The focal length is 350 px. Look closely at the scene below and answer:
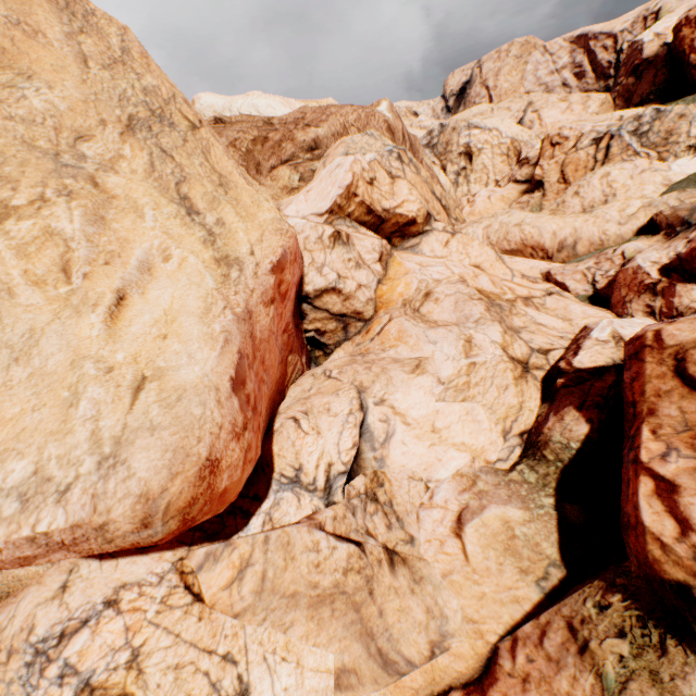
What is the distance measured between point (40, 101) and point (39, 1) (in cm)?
460

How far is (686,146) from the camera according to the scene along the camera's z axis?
82.6ft

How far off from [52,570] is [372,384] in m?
8.13

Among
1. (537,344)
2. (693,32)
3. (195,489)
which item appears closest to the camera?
(195,489)

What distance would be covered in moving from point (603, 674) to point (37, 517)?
315 inches

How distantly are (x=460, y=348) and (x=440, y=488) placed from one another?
3999 mm

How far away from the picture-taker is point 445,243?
51.8 feet

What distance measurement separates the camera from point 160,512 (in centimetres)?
427

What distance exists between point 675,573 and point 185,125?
44.5ft

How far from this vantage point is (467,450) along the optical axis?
945cm

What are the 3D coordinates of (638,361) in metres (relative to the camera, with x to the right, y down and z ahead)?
(5.92, 0.28, 7.08)

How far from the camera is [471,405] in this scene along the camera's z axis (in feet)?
32.2

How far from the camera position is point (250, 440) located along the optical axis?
6.16 meters

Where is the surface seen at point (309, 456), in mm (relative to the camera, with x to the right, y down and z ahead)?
(-996, 2791, 8977)

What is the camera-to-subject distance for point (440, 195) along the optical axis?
19453mm

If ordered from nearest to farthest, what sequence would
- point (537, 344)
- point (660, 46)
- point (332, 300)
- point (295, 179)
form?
point (537, 344)
point (332, 300)
point (295, 179)
point (660, 46)

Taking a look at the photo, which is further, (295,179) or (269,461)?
(295,179)

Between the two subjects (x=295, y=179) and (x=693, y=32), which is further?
(x=693, y=32)

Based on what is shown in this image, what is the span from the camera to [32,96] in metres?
7.23

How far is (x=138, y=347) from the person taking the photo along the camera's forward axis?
5.24 metres

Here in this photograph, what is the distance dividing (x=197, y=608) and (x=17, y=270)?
6800 mm

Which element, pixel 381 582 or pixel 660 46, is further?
pixel 660 46

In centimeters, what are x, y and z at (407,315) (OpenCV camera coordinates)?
(210, -114, 1232)
